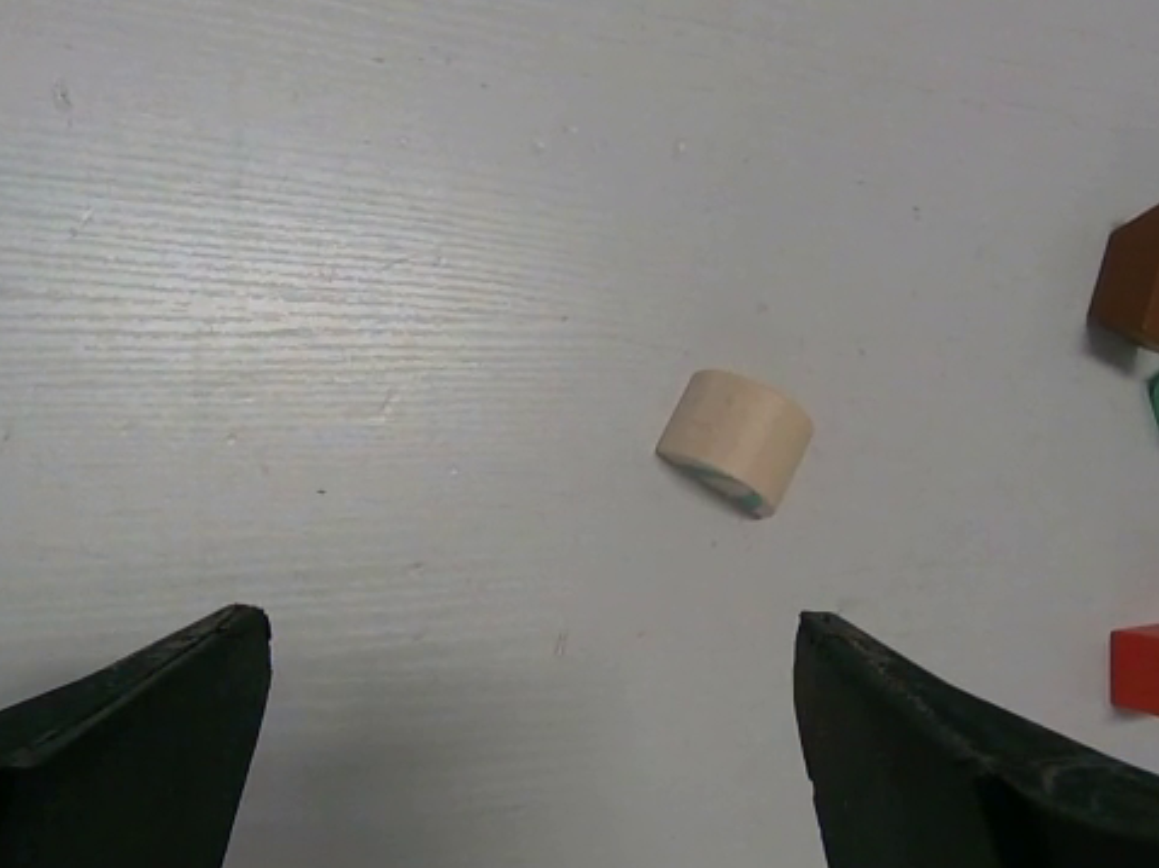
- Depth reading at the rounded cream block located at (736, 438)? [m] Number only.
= 0.276
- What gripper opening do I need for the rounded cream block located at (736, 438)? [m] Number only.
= 0.040
